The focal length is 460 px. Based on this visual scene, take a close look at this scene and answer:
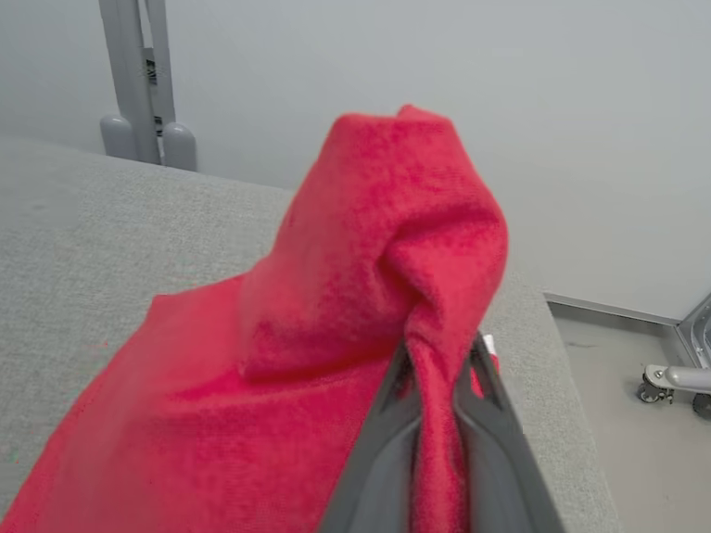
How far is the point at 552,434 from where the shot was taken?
0.870ft

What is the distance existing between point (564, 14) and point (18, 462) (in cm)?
61.0

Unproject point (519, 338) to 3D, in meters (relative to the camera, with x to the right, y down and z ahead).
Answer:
(0.123, 0.054, 0.330)

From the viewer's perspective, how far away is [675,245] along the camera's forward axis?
2.226 ft

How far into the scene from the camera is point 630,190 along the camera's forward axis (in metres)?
0.628

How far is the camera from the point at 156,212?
0.368 meters

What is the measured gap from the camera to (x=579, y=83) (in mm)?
550

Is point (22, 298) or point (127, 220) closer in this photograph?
point (22, 298)

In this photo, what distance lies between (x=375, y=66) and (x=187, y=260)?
0.371m

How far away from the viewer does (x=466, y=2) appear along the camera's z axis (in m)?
0.517

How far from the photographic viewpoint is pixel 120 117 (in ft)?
2.165

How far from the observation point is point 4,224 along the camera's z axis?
32.7cm

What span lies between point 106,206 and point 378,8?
0.366 meters

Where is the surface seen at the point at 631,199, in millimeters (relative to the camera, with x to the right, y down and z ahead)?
(411, -103, 638)

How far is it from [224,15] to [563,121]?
0.430 meters

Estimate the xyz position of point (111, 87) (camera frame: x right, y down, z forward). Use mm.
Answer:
(-301, -222, 635)

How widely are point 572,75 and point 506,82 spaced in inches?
3.20

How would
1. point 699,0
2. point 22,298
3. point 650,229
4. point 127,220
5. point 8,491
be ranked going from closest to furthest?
point 8,491, point 22,298, point 127,220, point 699,0, point 650,229

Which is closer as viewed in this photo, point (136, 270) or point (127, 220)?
point (136, 270)

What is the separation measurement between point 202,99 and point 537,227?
0.501 metres

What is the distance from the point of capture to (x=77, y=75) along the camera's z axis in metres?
0.629

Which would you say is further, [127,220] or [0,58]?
[0,58]

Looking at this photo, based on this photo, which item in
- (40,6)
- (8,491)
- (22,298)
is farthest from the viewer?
(40,6)
